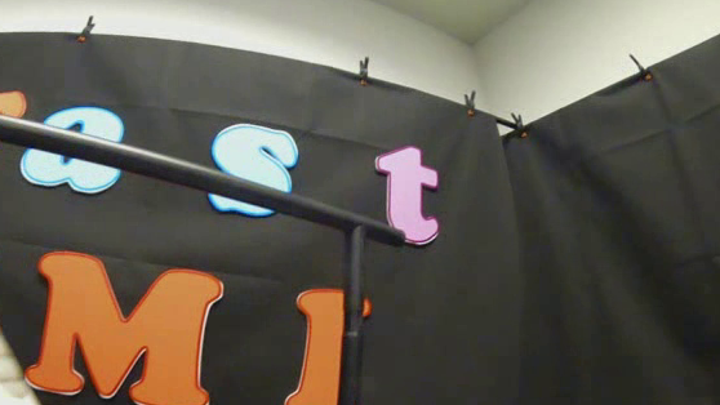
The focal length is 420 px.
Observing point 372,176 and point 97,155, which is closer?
point 97,155

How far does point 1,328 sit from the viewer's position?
1.753ft

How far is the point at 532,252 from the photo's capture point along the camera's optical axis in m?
1.078

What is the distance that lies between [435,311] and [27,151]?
993 millimetres

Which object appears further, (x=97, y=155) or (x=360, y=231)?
(x=360, y=231)

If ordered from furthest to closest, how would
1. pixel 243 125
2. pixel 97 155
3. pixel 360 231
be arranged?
pixel 243 125
pixel 360 231
pixel 97 155

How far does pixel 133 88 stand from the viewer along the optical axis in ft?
2.729

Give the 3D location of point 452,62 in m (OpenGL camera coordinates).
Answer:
(0.549, 0.879, -2.164)

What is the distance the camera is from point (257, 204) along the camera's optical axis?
27.6 centimetres

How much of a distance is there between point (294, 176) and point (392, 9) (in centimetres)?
178.5

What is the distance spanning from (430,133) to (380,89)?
19.5 centimetres

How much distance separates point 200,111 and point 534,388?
1.112 meters

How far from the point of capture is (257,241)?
0.804m

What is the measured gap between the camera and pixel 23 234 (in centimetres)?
61.2

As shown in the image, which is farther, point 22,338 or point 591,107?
point 591,107

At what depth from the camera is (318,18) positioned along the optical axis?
1800mm

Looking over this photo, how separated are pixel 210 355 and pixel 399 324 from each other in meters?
0.404

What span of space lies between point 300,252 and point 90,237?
42.7 centimetres

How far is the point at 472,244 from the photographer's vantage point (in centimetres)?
102.9

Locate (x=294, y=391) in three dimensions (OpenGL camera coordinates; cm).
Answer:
(-11.2, -41.8, -72.5)

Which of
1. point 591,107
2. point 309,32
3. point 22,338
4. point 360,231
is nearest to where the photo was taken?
point 360,231

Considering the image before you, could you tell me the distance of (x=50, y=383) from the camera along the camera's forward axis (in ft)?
1.762

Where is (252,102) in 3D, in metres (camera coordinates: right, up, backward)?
(-0.243, 0.275, -0.936)
